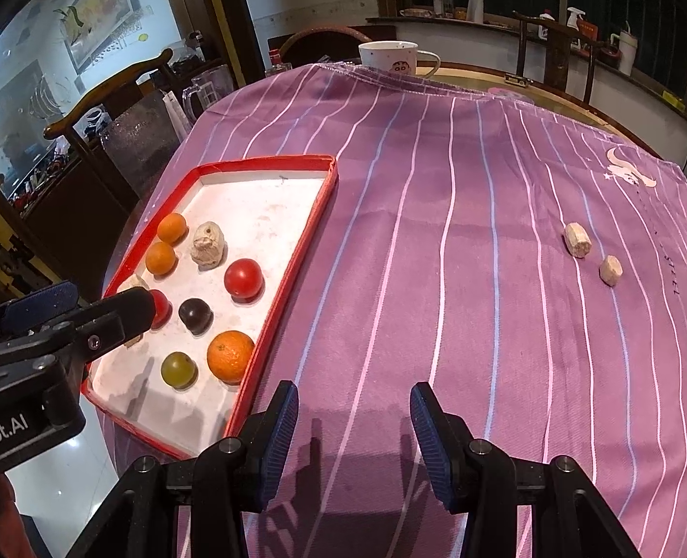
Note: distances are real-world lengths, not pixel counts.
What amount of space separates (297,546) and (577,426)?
19.9 cm

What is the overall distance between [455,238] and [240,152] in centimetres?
29.3

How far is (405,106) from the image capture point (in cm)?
42.4

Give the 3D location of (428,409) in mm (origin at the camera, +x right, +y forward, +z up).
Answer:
(29, 91, -44)

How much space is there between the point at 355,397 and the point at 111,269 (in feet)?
1.363

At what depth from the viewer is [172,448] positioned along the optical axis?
15.4 centimetres

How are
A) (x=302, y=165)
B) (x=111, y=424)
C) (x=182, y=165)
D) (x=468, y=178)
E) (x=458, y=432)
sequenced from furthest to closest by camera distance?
(x=182, y=165) > (x=302, y=165) > (x=468, y=178) > (x=111, y=424) > (x=458, y=432)

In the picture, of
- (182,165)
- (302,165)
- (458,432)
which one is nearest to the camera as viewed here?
(458,432)

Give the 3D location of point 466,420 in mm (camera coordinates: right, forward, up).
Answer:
(76, 158, -86)

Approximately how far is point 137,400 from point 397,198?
300mm

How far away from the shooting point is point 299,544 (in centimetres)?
12.4

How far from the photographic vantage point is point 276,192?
1.042 feet

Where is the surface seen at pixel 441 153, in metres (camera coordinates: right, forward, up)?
(0.116, 0.324, 0.154)

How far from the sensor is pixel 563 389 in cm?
15.4

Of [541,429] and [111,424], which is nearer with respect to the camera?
[541,429]

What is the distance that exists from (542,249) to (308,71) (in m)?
0.437

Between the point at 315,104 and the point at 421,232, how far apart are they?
325 mm

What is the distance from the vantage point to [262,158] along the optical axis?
0.319m

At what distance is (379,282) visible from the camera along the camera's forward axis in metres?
0.228

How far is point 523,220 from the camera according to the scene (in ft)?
0.811

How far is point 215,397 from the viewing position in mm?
189

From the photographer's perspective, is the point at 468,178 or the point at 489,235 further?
the point at 468,178

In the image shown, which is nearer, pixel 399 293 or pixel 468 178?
pixel 399 293
